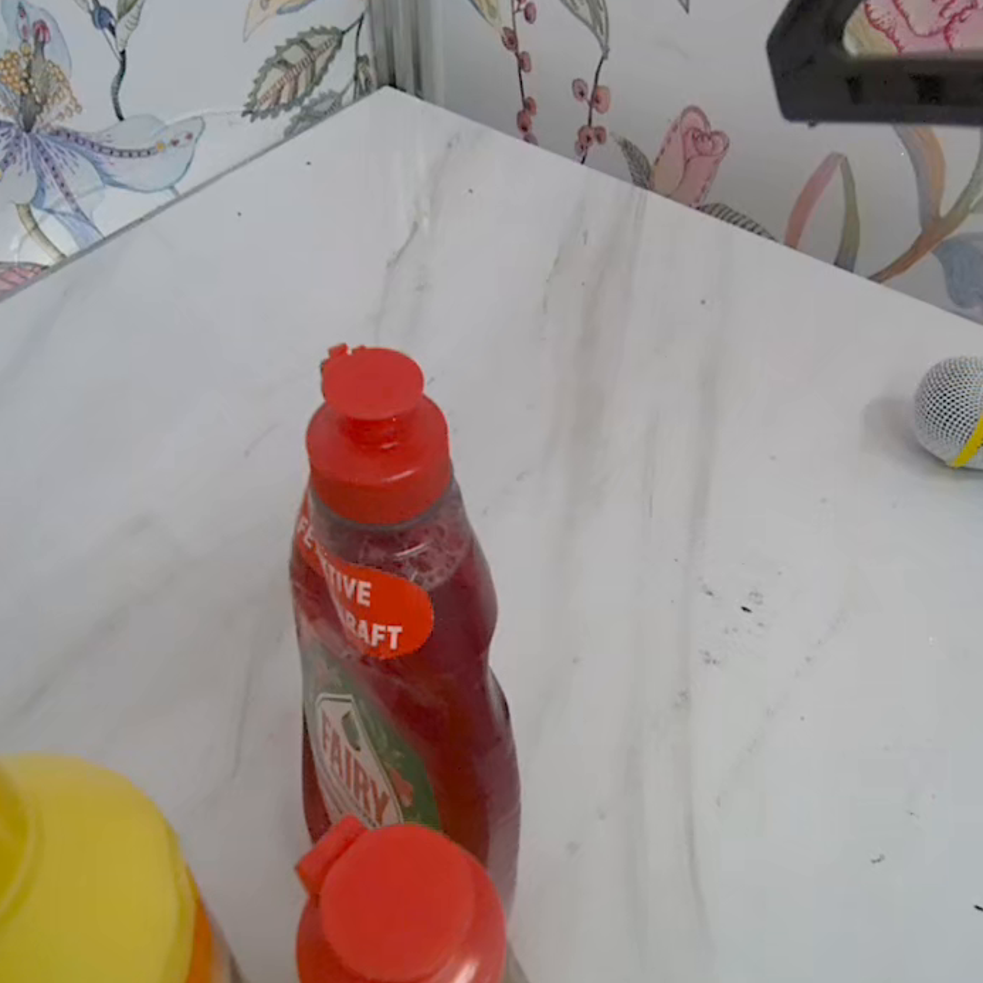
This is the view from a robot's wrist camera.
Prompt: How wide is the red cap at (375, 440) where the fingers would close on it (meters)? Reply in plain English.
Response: To fit around the red cap at (375, 440), the fingers should spread 0.029 m.

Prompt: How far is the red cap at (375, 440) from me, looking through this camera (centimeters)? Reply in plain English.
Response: Seen from the camera, the red cap at (375, 440) lies at a depth of 19.2 cm.

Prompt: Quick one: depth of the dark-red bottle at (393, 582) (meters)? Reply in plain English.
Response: From where the picture was taken, the dark-red bottle at (393, 582) is about 0.204 m away.

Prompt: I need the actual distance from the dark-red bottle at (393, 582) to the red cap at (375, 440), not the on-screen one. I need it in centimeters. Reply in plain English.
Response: Straight-line distance, the dark-red bottle at (393, 582) to the red cap at (375, 440): 2.9 cm.

